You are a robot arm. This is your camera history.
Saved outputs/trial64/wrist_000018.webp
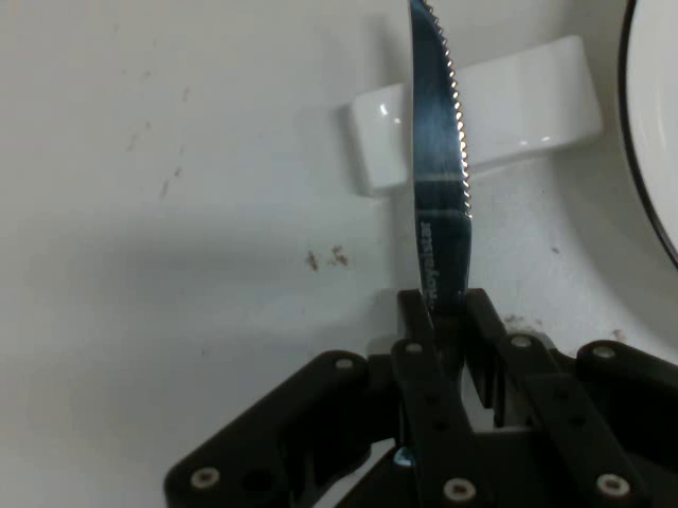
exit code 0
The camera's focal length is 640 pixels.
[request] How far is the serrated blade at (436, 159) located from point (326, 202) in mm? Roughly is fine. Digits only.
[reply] 49
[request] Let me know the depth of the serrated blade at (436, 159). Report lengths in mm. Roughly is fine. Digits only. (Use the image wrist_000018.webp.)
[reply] 180
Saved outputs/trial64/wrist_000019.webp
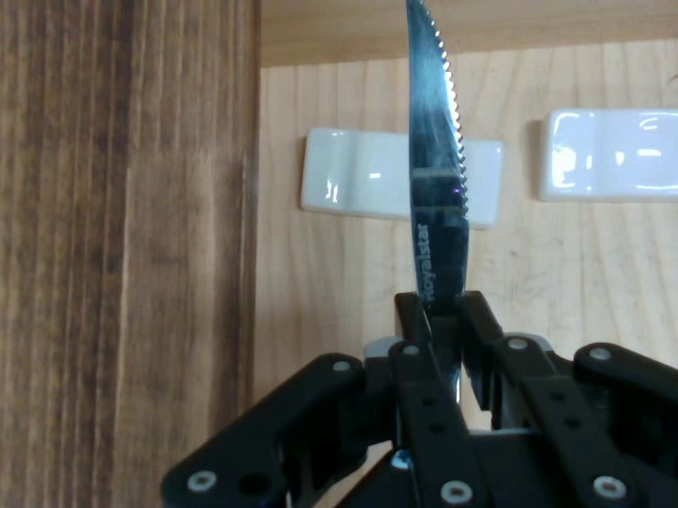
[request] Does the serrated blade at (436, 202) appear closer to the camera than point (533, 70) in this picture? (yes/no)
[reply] Yes
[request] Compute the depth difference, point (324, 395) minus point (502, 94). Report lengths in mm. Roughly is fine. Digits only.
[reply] -212
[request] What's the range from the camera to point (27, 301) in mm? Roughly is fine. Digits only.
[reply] 257
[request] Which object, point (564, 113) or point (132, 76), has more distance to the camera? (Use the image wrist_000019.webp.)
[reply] point (564, 113)
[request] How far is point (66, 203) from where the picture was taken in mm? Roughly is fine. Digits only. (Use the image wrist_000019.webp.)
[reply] 260
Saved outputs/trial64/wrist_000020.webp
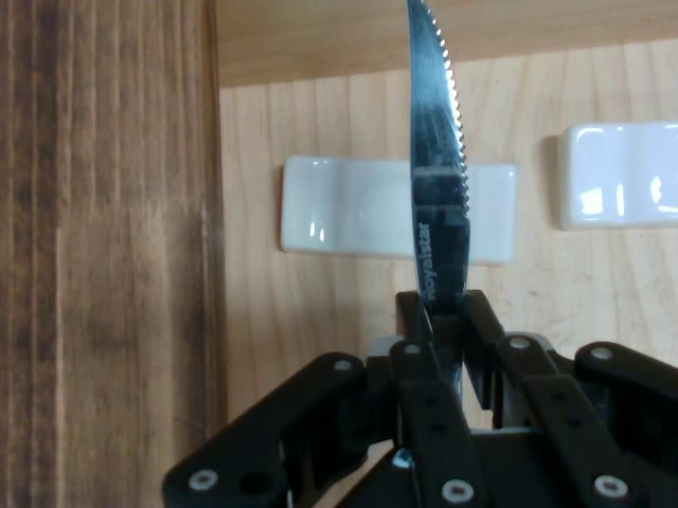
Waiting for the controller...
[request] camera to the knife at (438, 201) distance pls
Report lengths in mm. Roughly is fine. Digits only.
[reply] 179
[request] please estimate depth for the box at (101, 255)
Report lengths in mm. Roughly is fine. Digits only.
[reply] 202
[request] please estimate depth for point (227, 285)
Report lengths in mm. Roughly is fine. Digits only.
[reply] 305
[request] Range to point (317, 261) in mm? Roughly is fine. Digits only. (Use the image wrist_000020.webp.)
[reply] 300
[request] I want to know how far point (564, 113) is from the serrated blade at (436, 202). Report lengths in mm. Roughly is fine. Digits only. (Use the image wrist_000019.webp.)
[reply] 172
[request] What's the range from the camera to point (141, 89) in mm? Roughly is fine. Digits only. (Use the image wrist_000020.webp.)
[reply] 208
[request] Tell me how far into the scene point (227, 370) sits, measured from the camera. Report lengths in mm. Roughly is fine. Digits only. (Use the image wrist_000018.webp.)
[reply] 219
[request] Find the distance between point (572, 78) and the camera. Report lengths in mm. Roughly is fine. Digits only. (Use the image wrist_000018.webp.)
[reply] 192
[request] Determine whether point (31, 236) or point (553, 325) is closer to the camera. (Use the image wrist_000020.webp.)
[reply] point (31, 236)
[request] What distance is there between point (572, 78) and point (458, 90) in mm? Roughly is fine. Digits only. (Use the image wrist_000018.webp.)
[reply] 34
